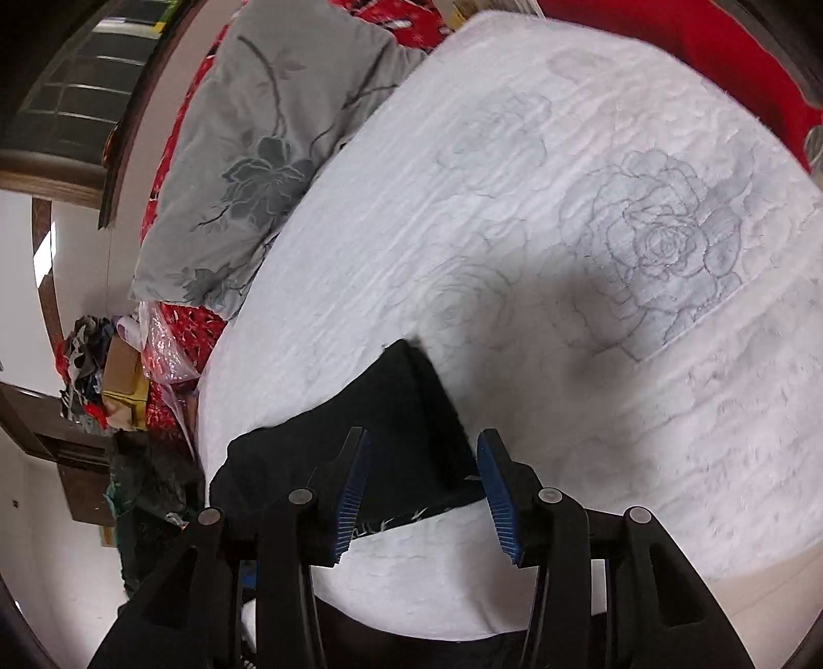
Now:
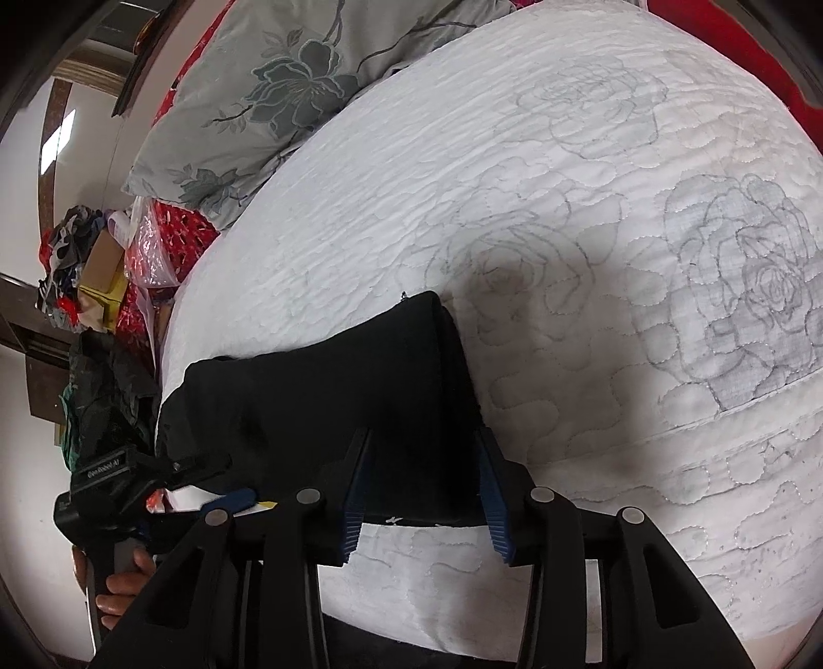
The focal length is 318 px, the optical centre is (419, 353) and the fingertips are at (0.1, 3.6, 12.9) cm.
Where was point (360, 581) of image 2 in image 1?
[407, 580]
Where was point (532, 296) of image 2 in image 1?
[475, 321]
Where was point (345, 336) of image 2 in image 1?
[353, 387]
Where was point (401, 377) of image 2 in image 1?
[398, 407]
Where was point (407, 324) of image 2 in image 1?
[391, 366]
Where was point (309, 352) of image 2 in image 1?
[330, 405]
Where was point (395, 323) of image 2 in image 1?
[386, 368]
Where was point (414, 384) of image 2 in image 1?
[408, 409]
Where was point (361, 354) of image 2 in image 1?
[367, 397]
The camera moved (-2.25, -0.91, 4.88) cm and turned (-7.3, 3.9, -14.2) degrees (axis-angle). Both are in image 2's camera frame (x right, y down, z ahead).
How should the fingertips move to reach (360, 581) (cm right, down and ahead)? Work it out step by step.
Same point in image 1: (407, 580)
Lens distortion: large, but it has little effect on this depth
With the camera's turn undone = (407, 580) rotated by (7.3, -3.9, 14.2) degrees = (340, 514)
Parallax in y = 514 - 581 = -67 px
Pixels from centre = 514 - 353 = 161 px
Depth = (focal length * move down - pixels from centre * move ahead) / parallax = (318 * (-0.91) - 161 * 4.88) / (-67) = (-289.38 - 785.68) / (-67) = -1075.06 / (-67) = 16.0 cm
Right of the camera: about -3.7 cm
Down from the camera: about 14.4 cm
Offset = (right, down, depth) - fingertips = (-3.7, 14.4, 16.0) - (0.1, 3.6, 12.9) = (-3.8, 10.8, 3.1) cm
Would closing now pinch that exact spot? no
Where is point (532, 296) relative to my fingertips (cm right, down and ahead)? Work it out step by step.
Same point in image 1: (475, 321)
Lens distortion: too large to triangulate
Depth: about 12.9 cm
Right of the camera: about 4.9 cm
Down from the camera: about -2.5 cm
Offset = (right, down, depth) - fingertips = (4.9, -2.5, 12.9) - (0.1, 3.6, 12.9) = (4.8, -6.1, 0.0) cm
Would closing now pinch that exact spot? no
